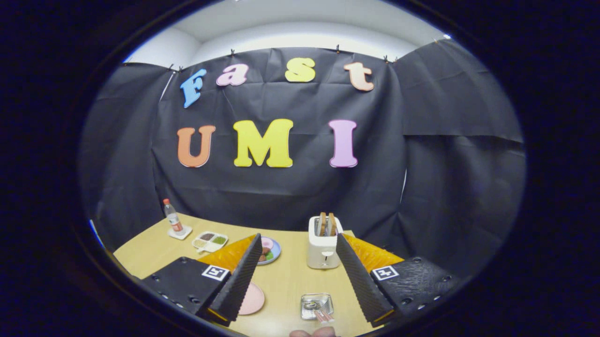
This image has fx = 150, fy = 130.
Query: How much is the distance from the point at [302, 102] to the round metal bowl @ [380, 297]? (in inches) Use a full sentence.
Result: I don't see the round metal bowl anywhere in the frame.
Query: In the actual world, the white divided tray @ [209, 241] is how far from the point at [424, 223]? (in inches) Tell me briefly.
Result: 42.1 inches
Query: Estimate the distance between the camera and the wooden desk @ [286, 281]. (in inches) Tell me briefly.
Result: Somewhere near 15.1 inches.
Query: From the camera, how far is the point at [273, 73]? (in inches) Tell me briefly.
Result: Somewhere near 28.7 inches.
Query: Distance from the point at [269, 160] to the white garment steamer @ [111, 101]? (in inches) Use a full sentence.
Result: I can't find the white garment steamer in this picture.
Query: Any idea how far the point at [334, 250] is from the white toaster @ [323, 245]? (in inches) Tell me briefly.
Result: Approximately 1.7 inches.
